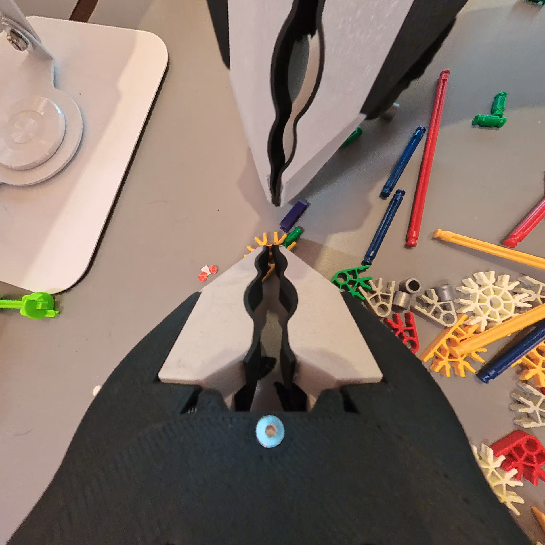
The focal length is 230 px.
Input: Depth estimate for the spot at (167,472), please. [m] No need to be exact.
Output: Around 0.04 m
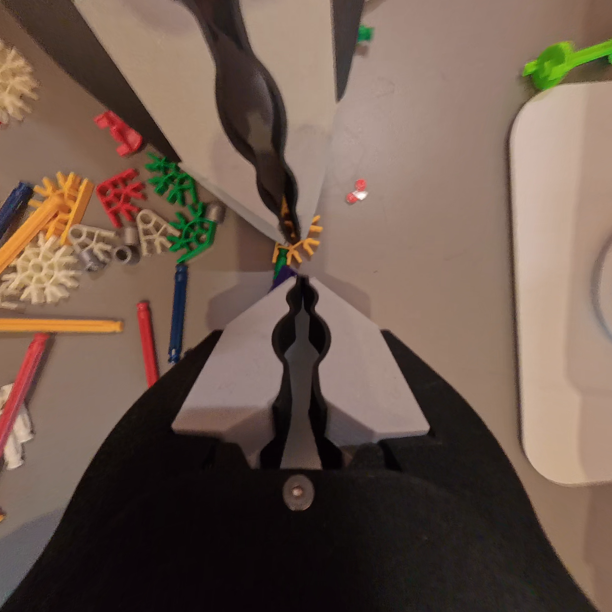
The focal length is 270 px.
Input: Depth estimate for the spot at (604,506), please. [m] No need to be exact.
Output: Around 0.17 m
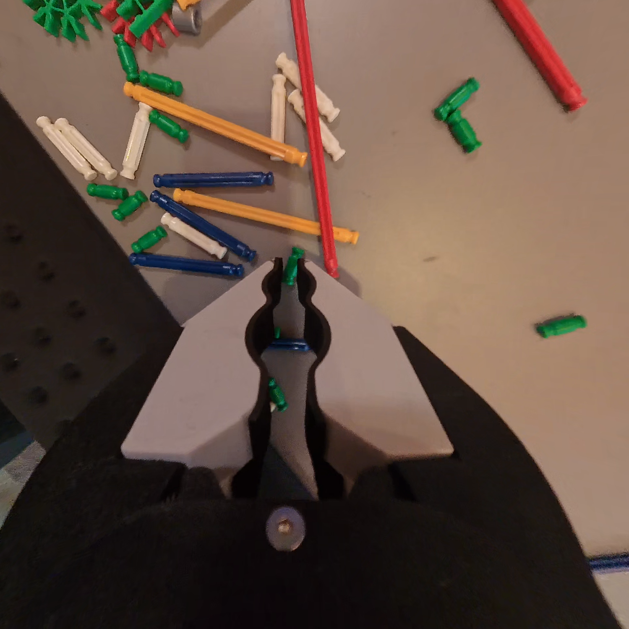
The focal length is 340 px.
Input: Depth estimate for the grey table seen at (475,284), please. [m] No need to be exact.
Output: Around 0.16 m
